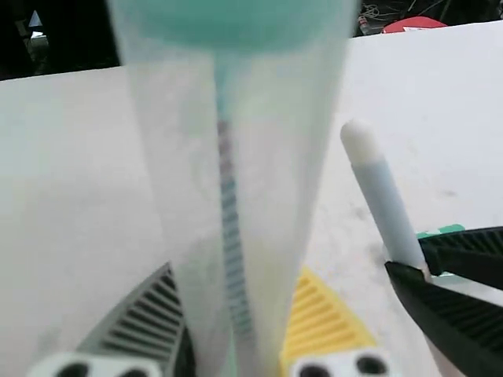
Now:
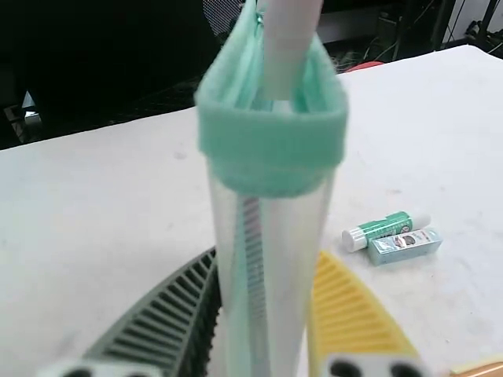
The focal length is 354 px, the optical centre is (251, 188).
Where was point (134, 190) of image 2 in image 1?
[144, 153]
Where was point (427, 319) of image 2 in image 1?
hidden
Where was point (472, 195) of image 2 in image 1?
out of view
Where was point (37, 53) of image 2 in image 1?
out of view
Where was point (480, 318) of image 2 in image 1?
out of view
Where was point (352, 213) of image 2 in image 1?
hidden
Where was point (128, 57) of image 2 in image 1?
out of view
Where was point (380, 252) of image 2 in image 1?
hidden
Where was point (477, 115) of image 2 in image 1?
out of view
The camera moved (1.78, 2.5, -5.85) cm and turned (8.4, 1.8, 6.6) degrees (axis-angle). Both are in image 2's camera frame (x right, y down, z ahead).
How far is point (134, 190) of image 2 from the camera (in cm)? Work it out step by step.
Same point in image 1: (144, 153)
Lens distortion: small
Without the rotation = (144, 153) rotated by (-8.4, -1.8, -6.6) degrees = (132, 218)
Disparity in y = 218 - 190 = 28 px
Pixels from centre = 218 - 188 = 30 px
Depth = (focal length × move down - pixels from centre × move ahead) / disparity = (354 × 2.5 - 30 × (-5.85)) / 28 = (885 - (-175.5)) / 28 = 1060.5 / 28 = 37.9 cm
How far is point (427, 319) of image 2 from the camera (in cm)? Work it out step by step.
Same point in image 1: hidden, so can't triangulate
Depth by eye ≈ 26.2 cm
